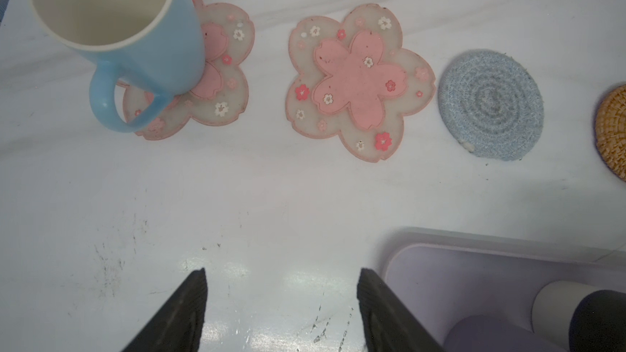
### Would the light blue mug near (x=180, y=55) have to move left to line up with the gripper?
no

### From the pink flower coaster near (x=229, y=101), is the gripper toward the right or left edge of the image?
right

